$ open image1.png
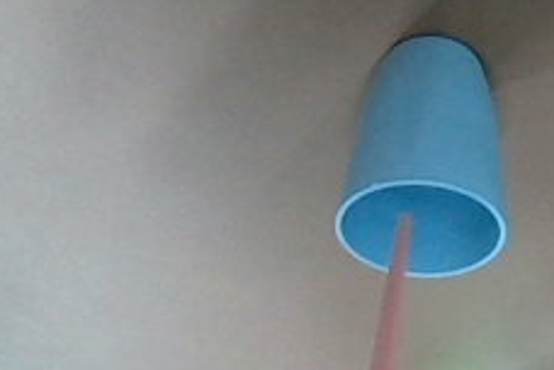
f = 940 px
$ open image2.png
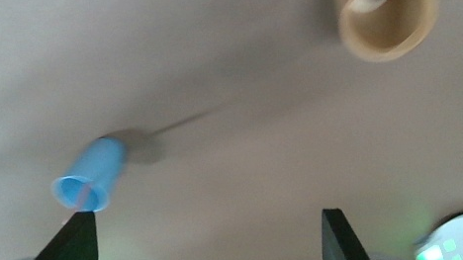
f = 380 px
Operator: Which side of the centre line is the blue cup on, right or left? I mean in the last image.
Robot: Left
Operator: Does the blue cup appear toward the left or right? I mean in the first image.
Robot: Right
